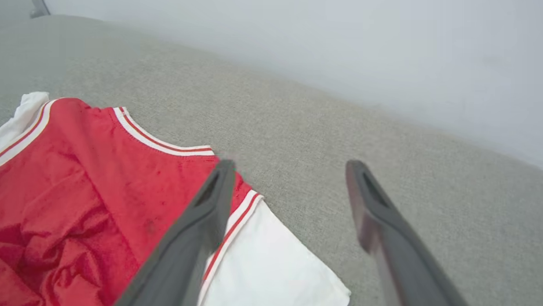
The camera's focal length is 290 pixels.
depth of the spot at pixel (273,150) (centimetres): 34.9
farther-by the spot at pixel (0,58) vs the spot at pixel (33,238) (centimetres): 22.9
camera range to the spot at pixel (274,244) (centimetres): 26.8
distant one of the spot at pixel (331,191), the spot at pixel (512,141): spot at pixel (512,141)
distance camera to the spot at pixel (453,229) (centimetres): 29.0
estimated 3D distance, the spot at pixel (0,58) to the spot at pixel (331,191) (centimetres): 58.4
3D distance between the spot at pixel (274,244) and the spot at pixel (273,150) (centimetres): 12.1
